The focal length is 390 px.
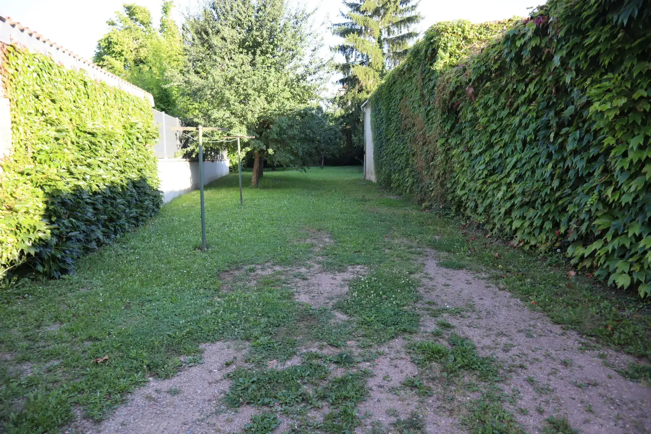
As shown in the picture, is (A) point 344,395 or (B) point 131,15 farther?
(B) point 131,15

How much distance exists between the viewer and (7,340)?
296 centimetres

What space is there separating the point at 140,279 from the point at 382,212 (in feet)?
19.3

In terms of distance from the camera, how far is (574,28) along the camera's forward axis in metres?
3.71

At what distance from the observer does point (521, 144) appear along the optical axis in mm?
4969

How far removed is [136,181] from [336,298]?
5383 millimetres

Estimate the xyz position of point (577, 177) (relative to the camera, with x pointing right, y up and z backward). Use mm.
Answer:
(2594, 407, -3988)

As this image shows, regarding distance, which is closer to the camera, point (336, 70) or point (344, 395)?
point (344, 395)

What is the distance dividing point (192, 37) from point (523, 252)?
1409 cm

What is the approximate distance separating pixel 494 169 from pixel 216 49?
1150 cm

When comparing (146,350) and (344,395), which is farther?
(146,350)

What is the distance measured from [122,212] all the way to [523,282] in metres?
6.17

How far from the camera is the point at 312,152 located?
1603cm

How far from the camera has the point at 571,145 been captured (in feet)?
12.8

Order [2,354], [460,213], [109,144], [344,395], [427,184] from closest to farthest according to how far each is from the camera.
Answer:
[344,395] < [2,354] < [109,144] < [460,213] < [427,184]

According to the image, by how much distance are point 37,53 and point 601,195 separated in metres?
6.44

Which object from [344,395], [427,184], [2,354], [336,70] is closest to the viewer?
[344,395]

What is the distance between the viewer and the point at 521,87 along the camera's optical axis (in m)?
4.90

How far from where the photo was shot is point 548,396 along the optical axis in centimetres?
229

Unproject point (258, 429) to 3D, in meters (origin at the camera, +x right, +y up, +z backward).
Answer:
(-0.36, -1.13, -2.06)

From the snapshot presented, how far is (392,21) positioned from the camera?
89.2 ft

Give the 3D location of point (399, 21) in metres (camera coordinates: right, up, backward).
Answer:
(5.19, 13.68, -27.11)

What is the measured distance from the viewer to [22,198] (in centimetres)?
408
